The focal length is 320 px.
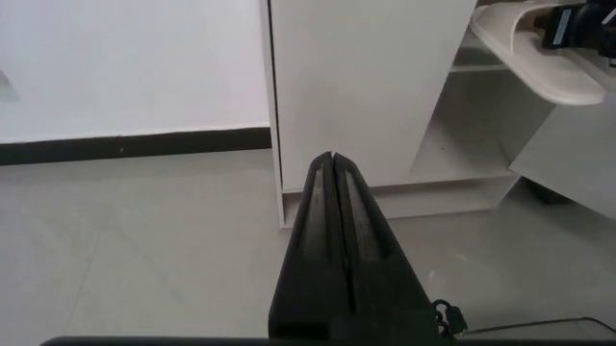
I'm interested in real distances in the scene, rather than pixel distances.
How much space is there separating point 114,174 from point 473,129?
3.107 ft

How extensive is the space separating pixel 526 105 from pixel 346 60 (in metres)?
0.459

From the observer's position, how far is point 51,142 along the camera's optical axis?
0.809 m

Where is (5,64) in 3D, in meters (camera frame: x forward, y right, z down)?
(0.665, -0.651, -0.244)

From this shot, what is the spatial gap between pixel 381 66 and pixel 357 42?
5.6 centimetres

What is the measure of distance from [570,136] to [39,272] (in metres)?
1.128

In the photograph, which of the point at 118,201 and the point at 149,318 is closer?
the point at 149,318

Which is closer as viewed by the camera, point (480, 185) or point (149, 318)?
point (149, 318)

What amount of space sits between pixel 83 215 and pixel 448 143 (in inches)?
35.74

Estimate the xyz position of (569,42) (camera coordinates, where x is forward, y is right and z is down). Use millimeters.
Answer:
(379, 324, -167)

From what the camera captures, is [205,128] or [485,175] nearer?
[485,175]

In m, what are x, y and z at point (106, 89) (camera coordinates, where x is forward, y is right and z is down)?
(0.731, -0.475, -0.208)

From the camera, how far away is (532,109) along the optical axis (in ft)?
2.069

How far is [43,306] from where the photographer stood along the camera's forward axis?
0.639 meters

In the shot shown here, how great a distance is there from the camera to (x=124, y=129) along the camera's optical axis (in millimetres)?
812

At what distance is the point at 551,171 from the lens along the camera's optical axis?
0.634m

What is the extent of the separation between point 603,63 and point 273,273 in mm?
642

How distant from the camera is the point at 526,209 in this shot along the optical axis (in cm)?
82.1

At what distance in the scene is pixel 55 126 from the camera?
783 mm

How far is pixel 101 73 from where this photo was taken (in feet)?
2.303

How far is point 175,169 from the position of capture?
857 millimetres
